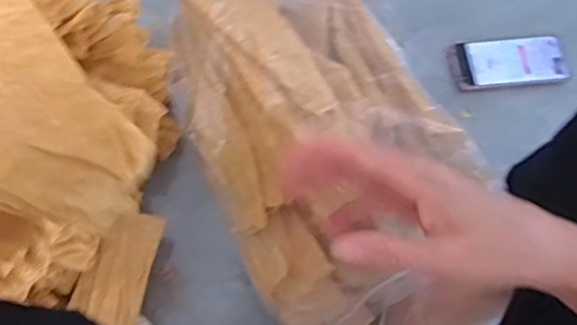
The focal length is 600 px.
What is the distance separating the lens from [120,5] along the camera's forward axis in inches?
28.87

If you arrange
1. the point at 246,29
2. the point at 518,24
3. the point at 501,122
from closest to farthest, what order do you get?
the point at 246,29, the point at 501,122, the point at 518,24

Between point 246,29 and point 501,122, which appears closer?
point 246,29

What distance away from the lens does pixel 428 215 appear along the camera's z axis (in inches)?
13.47

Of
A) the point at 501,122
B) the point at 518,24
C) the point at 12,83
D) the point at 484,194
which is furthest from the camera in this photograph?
the point at 518,24

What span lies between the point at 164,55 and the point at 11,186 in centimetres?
46.9

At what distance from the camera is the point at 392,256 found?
0.34m

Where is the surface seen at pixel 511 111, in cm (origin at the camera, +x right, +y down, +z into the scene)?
(31.2, -7.6, 91.2)

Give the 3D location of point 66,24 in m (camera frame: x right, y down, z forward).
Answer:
(-0.257, -0.160, 0.660)

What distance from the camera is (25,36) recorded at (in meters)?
0.24

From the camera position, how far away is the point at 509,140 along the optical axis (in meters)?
0.91

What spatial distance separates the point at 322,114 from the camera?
0.63 meters

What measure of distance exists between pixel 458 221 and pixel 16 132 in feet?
0.76

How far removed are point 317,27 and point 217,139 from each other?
0.664 feet

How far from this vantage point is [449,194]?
0.34 metres

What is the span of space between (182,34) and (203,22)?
0.125ft

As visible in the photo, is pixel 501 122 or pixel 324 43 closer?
pixel 324 43

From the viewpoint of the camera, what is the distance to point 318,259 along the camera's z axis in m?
0.69

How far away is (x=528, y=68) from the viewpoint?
92.0 cm

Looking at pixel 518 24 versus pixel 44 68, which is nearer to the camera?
pixel 44 68

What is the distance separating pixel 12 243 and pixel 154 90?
1.233 feet

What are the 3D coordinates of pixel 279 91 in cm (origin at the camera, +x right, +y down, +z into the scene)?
(-1.2, -7.9, 66.4)
